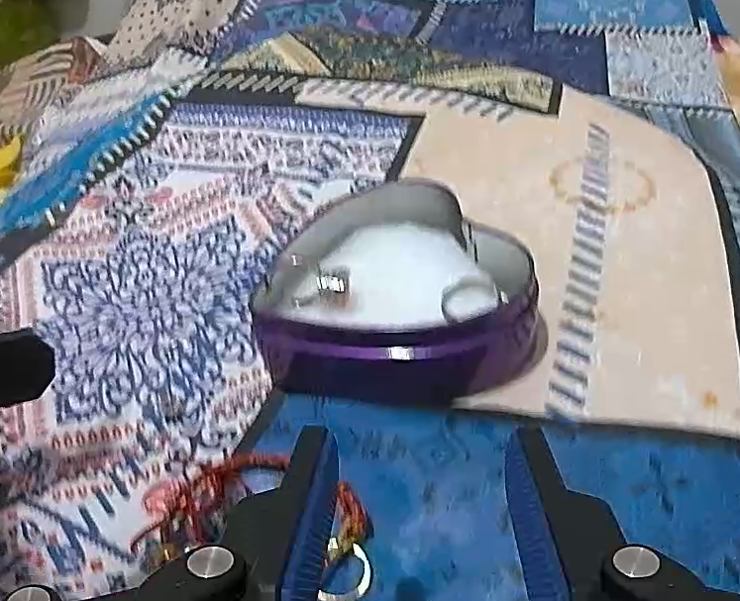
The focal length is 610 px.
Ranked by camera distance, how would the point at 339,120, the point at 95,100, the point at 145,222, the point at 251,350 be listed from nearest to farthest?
the point at 251,350 < the point at 145,222 < the point at 339,120 < the point at 95,100

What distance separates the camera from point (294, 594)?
0.077 meters

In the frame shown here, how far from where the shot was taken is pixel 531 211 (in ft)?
0.909

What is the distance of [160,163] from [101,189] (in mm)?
46

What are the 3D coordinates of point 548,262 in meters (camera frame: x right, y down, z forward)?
(0.075, -0.016, 0.251)

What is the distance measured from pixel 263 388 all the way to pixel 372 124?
187mm

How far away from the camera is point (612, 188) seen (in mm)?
279

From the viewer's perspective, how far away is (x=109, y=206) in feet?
1.057

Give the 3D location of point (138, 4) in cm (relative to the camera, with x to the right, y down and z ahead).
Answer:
(-30.6, -38.0, 68.7)

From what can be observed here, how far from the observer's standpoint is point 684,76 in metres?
0.536

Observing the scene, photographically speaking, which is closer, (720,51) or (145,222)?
(145,222)

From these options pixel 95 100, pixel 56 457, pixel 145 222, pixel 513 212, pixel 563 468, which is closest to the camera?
pixel 563 468

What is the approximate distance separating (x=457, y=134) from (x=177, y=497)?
0.794ft

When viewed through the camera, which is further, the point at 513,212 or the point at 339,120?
the point at 339,120

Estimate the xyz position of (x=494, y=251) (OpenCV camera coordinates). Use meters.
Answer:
(0.046, -0.018, 0.225)

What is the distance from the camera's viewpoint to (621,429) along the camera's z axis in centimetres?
18.3

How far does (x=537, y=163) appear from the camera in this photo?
0.305 metres

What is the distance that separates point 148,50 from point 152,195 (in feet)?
1.303

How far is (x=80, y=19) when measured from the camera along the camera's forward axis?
1645mm

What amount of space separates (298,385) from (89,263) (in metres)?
0.147

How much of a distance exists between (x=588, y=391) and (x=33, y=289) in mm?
256

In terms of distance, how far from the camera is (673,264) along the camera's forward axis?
23.5 centimetres

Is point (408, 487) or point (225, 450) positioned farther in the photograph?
point (225, 450)
